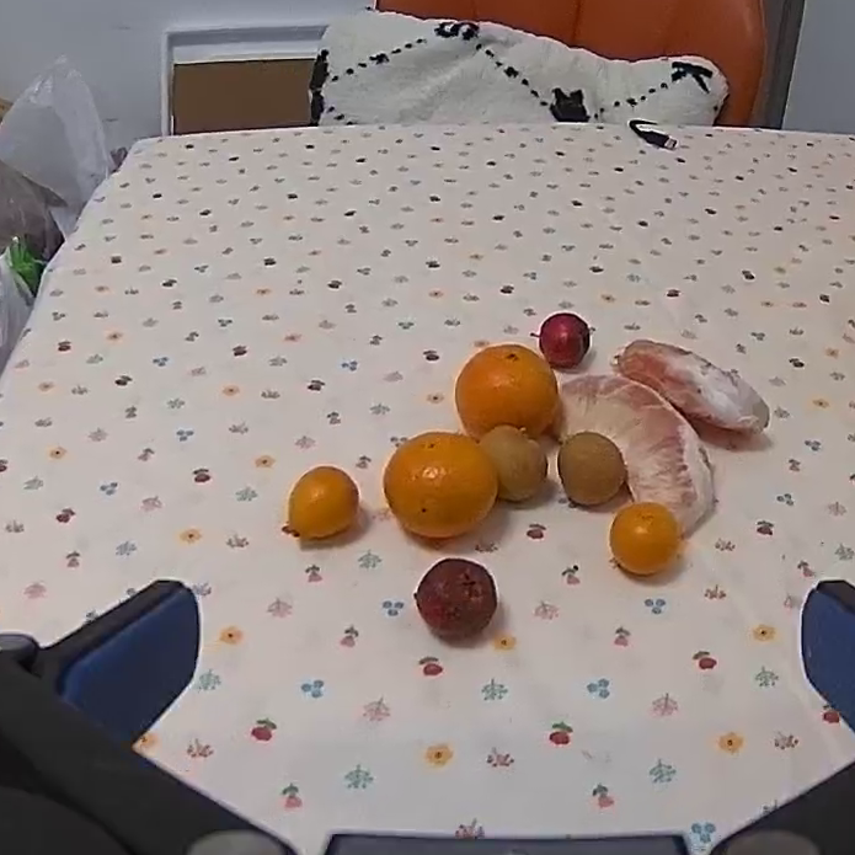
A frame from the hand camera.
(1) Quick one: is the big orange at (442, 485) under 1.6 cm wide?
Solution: No.
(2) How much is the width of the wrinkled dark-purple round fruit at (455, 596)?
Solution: Probably around 2.5 cm.
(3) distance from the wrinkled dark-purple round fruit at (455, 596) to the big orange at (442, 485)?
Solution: Best guess: 4.4 cm.
